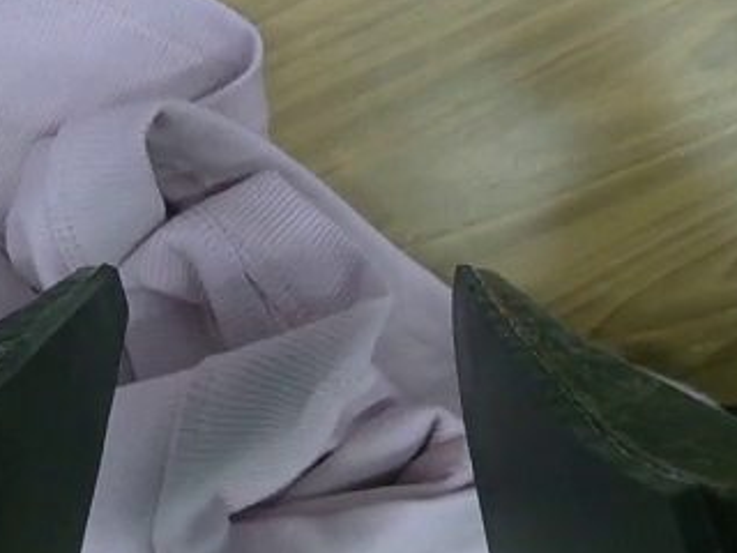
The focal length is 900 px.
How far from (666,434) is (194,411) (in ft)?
0.433

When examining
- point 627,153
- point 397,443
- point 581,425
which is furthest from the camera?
point 627,153

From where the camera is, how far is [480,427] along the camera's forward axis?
0.124 meters

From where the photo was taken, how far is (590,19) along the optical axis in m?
0.241

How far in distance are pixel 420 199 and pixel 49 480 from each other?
15.6 centimetres

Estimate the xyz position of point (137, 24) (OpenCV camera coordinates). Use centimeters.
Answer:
(-5.8, -6.3, 21.7)

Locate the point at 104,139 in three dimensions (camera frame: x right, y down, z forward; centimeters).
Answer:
(-6.2, -3.2, 20.6)

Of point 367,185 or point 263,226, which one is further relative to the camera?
point 367,185

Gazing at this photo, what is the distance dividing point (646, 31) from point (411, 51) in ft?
0.217

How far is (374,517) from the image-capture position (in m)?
0.223

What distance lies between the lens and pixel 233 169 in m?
0.220

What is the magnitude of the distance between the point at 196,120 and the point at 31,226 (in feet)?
0.152

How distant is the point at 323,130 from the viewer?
0.775ft

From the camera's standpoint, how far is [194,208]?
21.3 cm

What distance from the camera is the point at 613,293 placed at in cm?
26.9

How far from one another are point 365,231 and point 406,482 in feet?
0.214

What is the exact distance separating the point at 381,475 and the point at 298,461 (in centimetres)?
3.6

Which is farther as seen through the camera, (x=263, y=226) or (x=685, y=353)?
(x=685, y=353)

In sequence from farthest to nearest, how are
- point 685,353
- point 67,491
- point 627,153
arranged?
1. point 685,353
2. point 627,153
3. point 67,491

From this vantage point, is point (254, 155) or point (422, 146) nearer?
point (254, 155)

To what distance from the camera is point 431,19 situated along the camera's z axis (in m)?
0.232

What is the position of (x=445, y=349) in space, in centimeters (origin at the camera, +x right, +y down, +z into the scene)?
(2.1, 2.0, 25.5)

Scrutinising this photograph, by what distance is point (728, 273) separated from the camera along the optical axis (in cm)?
27.4
